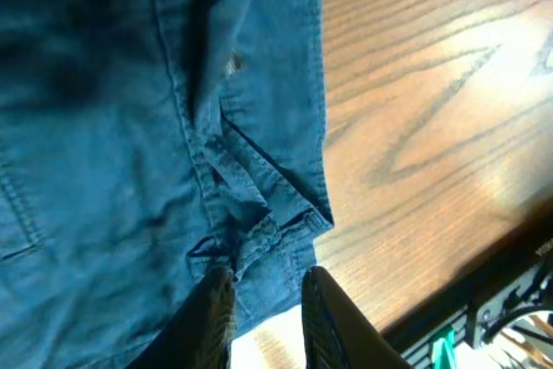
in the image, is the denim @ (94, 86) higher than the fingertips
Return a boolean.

True

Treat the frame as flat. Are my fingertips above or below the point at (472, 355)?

Above

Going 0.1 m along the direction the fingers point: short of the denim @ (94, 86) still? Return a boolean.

False

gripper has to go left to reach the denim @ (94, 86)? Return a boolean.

True

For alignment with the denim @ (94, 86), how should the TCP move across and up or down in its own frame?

Left 0.060 m / up 0.028 m

